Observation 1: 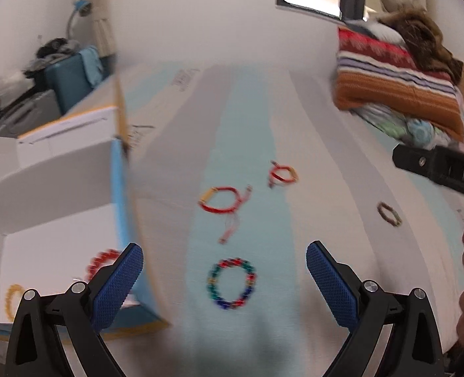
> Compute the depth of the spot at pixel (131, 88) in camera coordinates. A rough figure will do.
The spot at pixel (131, 88) lies at roughly 30 inches from the camera.
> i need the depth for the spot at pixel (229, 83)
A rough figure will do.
The spot at pixel (229, 83) is at a depth of 32 inches.
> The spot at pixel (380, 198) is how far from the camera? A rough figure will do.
The distance from the camera to the spot at pixel (380, 198) is 14 inches.
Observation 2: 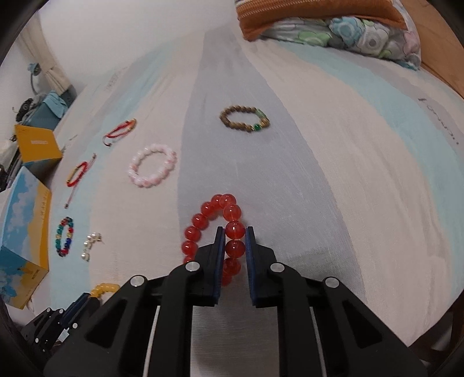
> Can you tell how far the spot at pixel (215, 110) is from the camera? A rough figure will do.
Along the camera's viewing axis, the spot at pixel (215, 110) is 10 inches out.
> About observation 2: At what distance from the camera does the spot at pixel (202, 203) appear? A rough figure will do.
The distance between the lens and the spot at pixel (202, 203) is 7 inches.
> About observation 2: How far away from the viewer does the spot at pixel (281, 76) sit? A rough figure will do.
The photo places the spot at pixel (281, 76) at a depth of 12 inches.
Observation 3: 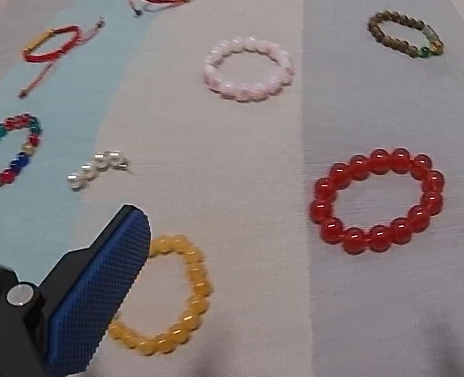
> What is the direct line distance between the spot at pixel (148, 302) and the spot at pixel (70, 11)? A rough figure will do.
The segment joining the spot at pixel (148, 302) and the spot at pixel (70, 11) has a length of 15 inches.
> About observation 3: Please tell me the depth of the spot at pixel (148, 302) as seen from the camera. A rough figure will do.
The estimated depth of the spot at pixel (148, 302) from the camera is 8 inches.
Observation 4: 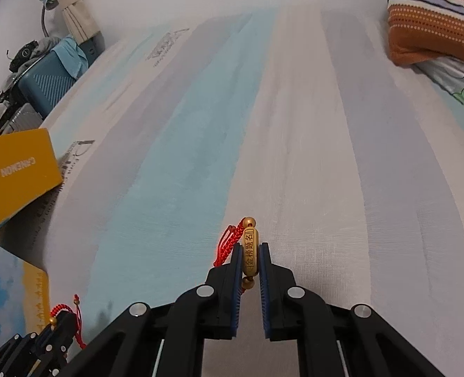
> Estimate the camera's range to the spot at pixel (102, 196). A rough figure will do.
The camera's distance to the spot at pixel (102, 196) comes out to 11 inches.
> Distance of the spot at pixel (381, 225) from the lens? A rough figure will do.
The z-distance from the camera to the spot at pixel (381, 225) is 7 inches.
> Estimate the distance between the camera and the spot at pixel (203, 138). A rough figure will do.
The spot at pixel (203, 138) has a depth from the camera of 12 inches.
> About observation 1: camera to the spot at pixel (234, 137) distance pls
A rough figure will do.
The spot at pixel (234, 137) has a depth from the camera of 20 inches.
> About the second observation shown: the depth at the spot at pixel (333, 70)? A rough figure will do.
The depth of the spot at pixel (333, 70) is 12 inches.
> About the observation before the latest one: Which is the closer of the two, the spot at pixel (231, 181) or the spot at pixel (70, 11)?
Looking at the spot at pixel (231, 181) and the spot at pixel (70, 11), the camera sits closer to the spot at pixel (231, 181).
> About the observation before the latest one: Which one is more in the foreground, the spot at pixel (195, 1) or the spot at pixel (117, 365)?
Weighing the spot at pixel (195, 1) against the spot at pixel (117, 365) for camera distance, the nearer is the spot at pixel (117, 365).
